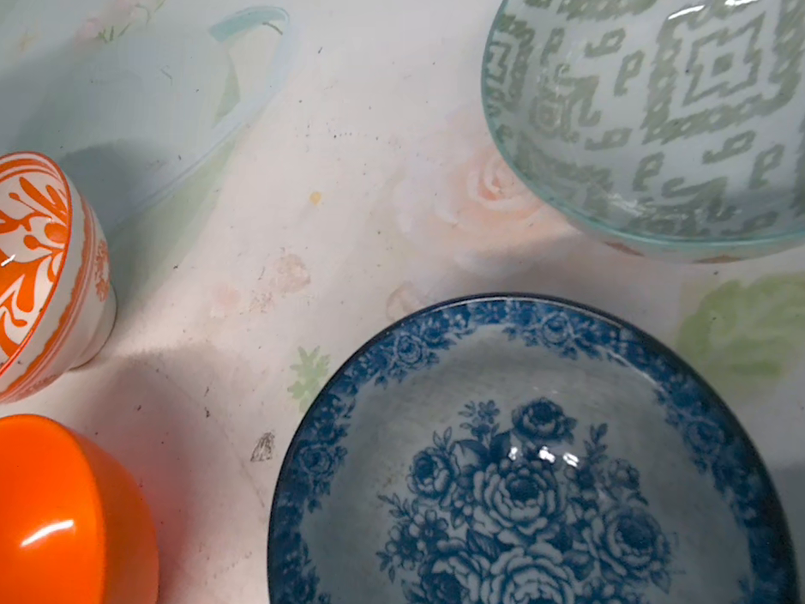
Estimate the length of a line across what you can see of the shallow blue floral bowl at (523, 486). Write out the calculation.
Actual span: about 11.7 cm
Edges: (268, 558), (793, 558)
Span in pixels = 793 - 268 = 525 px
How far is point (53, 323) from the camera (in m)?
0.229
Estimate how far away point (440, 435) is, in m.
0.186
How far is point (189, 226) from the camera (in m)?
0.293
